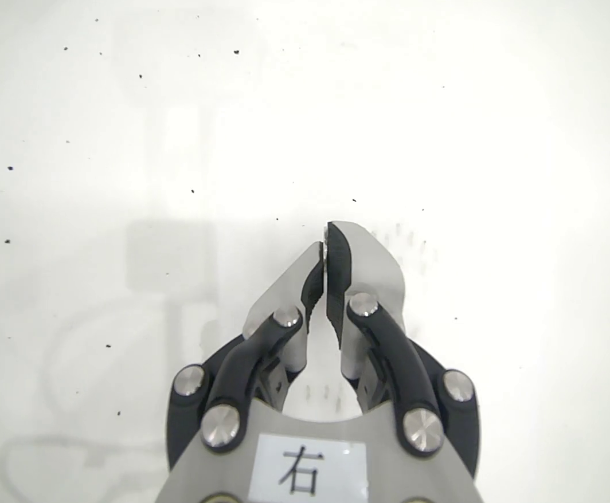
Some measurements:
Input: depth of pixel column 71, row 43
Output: 5 in
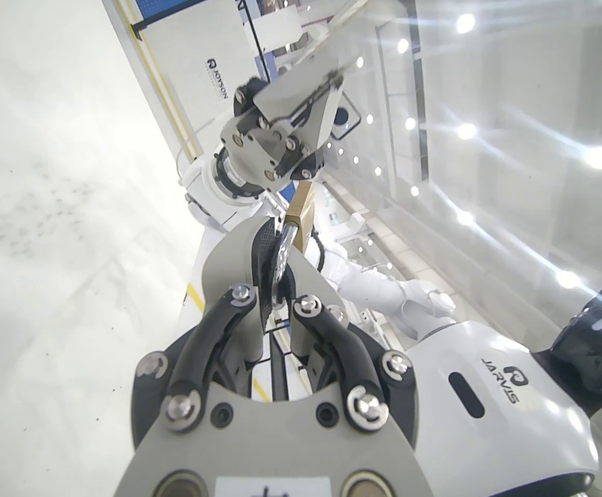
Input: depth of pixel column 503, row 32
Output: 164 in
